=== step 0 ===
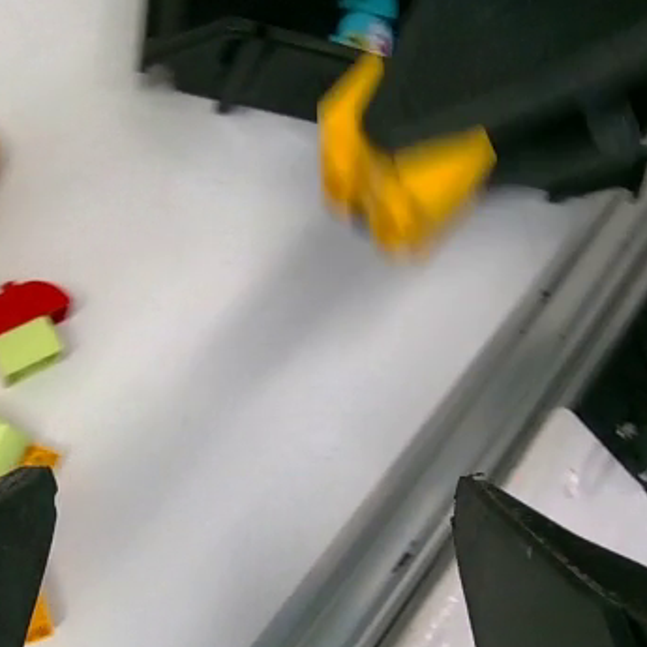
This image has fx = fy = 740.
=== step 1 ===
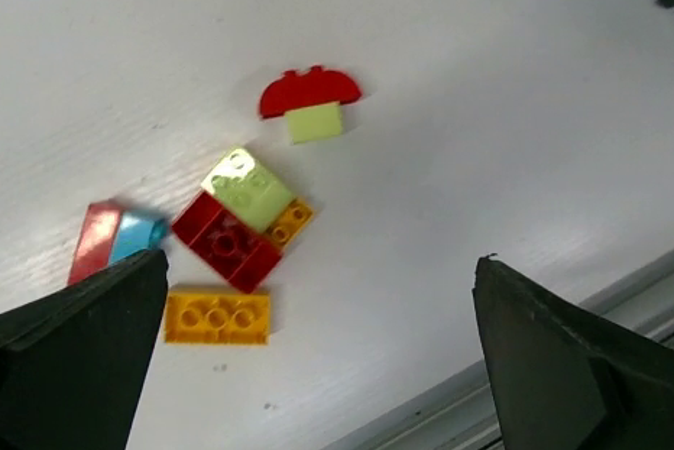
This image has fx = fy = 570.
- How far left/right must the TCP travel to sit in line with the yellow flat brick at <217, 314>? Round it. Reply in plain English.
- About 3 inches to the left, I think.
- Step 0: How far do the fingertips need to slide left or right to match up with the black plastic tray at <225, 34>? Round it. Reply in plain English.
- Best guess: 1 inch to the left.
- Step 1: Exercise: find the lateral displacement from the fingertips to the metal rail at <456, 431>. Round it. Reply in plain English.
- Looks like 3 inches to the right.
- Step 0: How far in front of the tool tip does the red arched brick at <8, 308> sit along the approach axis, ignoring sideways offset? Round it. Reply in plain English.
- About 7 inches, forward only.
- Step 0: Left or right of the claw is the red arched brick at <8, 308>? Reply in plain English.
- Left, that's it.
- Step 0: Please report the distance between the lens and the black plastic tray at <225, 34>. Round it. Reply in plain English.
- It's 15 inches away.
